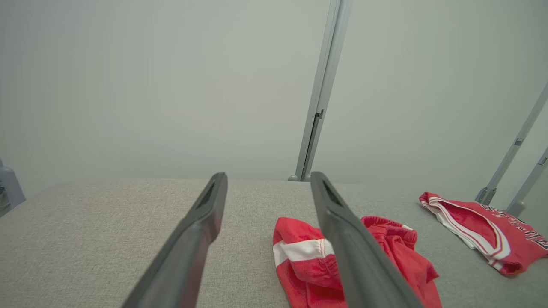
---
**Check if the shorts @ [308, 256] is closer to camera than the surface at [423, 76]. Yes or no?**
Yes.

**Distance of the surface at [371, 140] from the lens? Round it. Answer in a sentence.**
Its depth is about 0.82 meters.

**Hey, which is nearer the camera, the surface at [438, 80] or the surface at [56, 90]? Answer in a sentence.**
The closer one is the surface at [56, 90].

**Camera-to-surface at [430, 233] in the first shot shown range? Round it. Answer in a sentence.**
That's 0.38 meters.

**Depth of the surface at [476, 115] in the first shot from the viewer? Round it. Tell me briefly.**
Depth: 0.84 meters.

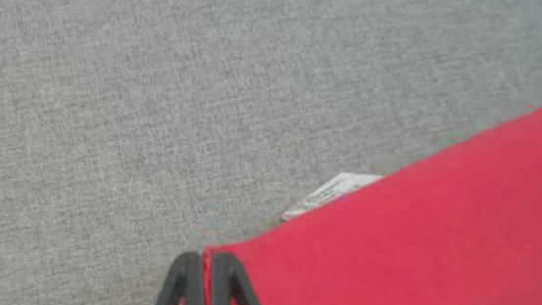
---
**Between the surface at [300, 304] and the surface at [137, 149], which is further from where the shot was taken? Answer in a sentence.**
The surface at [137, 149] is deeper.

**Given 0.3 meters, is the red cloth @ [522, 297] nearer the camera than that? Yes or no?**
Yes.

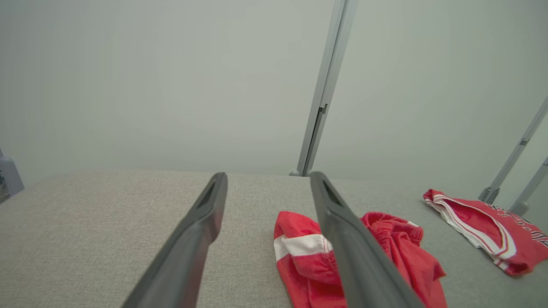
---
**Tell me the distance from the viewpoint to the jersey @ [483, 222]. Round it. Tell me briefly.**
Estimated at 0.38 meters.

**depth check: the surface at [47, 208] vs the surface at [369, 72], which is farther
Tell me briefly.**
Farther: the surface at [369, 72]

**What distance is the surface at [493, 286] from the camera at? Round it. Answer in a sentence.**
That's 0.27 meters.

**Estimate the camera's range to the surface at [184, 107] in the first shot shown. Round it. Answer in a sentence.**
It's roughly 0.64 meters from the lens.

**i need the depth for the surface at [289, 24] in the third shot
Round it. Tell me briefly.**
0.59 meters, roughly.

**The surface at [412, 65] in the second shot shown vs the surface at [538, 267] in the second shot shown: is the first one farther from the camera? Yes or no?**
Yes.

